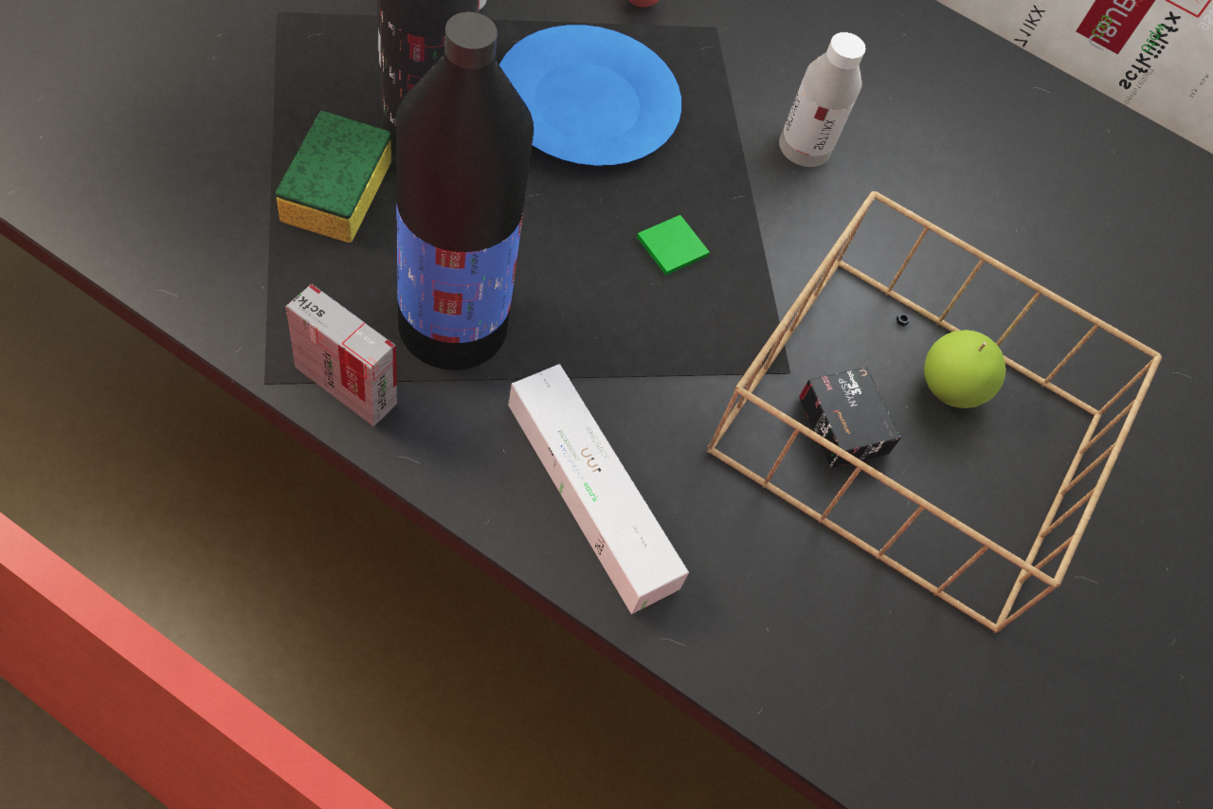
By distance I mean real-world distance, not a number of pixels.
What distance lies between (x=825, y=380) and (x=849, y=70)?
0.28 meters

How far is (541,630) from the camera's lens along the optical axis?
163.4cm

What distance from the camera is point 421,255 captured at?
0.82 m

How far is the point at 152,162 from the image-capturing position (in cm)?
99.4

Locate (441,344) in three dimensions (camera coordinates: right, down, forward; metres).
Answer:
(-0.126, -0.046, 0.904)

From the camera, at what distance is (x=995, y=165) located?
1137mm

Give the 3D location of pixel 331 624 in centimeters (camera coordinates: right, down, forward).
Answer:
(-37.1, 29.7, 159.5)

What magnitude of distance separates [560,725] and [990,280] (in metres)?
0.84

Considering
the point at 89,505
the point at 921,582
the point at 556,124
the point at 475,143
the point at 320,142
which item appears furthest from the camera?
the point at 89,505

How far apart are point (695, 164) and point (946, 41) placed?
1.105 feet

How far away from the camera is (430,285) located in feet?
2.76

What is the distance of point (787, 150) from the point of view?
1097mm

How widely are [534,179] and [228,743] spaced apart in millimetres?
585

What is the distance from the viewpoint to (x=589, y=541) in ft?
2.88

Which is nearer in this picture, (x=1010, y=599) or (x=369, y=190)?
(x=1010, y=599)

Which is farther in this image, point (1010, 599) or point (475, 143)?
point (1010, 599)

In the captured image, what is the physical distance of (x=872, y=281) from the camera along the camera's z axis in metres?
1.04
